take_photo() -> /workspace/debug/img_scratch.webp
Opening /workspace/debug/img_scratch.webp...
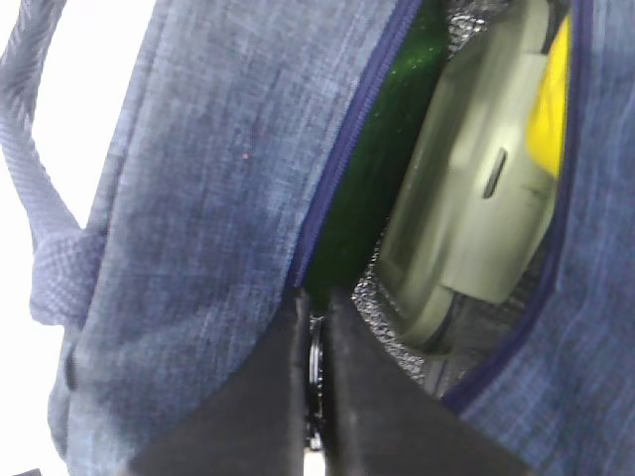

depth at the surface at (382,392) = 7.5 cm.
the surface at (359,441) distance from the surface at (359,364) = 2.2 cm.
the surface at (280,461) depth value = 5.7 cm.
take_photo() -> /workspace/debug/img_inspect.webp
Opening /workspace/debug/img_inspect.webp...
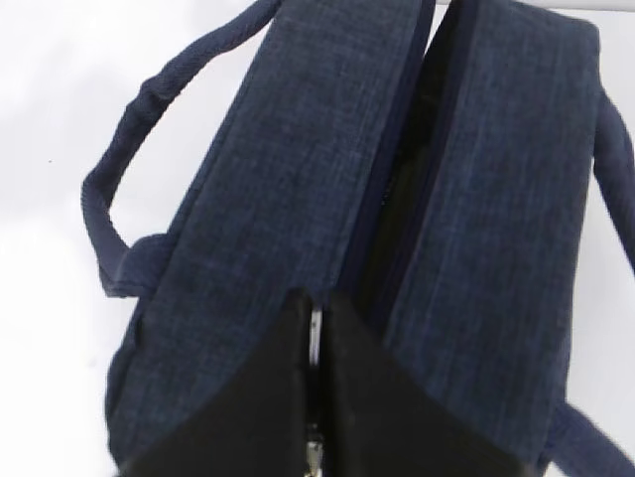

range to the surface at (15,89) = 45.0 cm.
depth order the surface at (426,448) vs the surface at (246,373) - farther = The surface at (246,373).
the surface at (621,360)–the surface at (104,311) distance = 38.2 cm.
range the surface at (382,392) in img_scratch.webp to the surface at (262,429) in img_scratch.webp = 2.0 cm.
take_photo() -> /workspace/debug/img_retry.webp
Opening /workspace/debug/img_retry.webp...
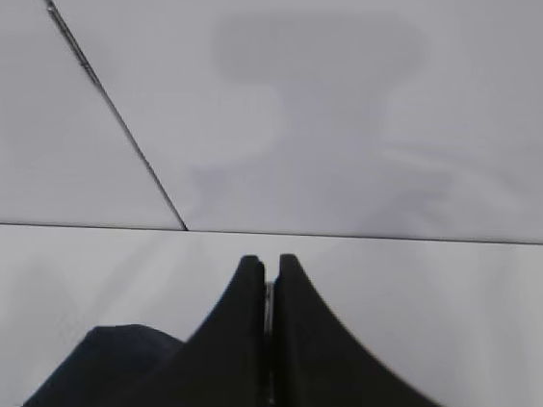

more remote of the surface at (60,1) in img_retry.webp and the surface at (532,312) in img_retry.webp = The surface at (532,312) in img_retry.webp.
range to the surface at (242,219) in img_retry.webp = 36.0 cm.
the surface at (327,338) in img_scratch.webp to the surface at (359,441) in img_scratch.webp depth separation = 3.5 cm.
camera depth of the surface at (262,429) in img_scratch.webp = 6.5 cm.
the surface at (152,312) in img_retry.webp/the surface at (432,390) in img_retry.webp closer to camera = The surface at (432,390) in img_retry.webp.
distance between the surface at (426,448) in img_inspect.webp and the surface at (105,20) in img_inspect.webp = 48.4 cm.
